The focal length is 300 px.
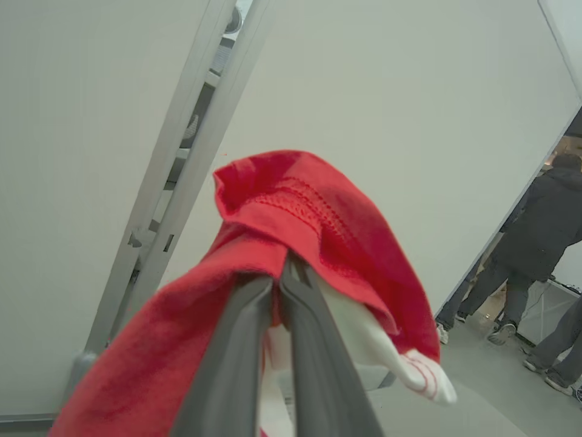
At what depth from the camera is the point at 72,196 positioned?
40.2 centimetres

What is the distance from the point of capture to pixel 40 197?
0.382 metres

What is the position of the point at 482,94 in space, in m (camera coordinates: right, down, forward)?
(0.441, -0.287, 0.712)

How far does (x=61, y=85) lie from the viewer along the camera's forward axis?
0.341 meters

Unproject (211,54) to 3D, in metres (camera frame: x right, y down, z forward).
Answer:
(-0.113, -0.233, 0.410)

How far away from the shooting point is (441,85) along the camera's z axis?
639mm

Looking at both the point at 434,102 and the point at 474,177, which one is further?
the point at 474,177

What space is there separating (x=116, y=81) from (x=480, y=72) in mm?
731

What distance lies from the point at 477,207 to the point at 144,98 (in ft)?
3.068

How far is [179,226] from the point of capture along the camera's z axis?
0.506m

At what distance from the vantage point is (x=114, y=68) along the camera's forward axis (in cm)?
36.1

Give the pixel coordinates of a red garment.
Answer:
(302, 200)

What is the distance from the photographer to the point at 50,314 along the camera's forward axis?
458 mm

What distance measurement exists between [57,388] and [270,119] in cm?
64.8

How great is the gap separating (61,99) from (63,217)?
169 mm

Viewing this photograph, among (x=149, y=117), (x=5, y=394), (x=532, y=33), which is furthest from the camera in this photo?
(x=532, y=33)

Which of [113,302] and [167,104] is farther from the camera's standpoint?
[113,302]

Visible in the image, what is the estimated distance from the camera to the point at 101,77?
358mm
